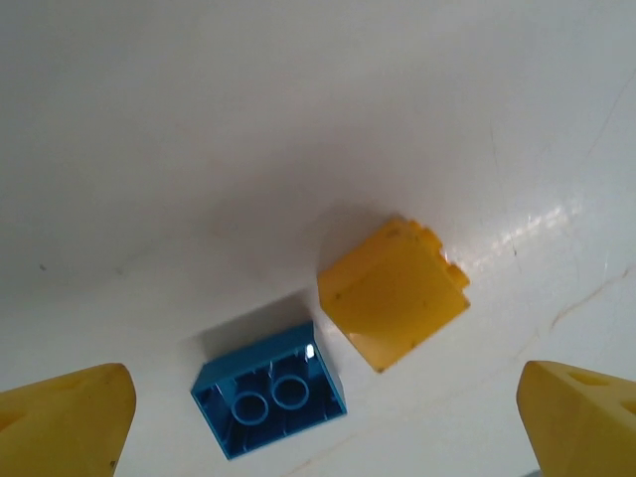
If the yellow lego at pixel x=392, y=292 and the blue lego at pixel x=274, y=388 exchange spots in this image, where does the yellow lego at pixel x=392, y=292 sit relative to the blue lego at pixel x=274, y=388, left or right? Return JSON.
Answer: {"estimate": "left"}
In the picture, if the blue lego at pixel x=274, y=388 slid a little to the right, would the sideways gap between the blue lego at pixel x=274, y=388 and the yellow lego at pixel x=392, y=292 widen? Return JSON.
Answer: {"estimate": "no"}
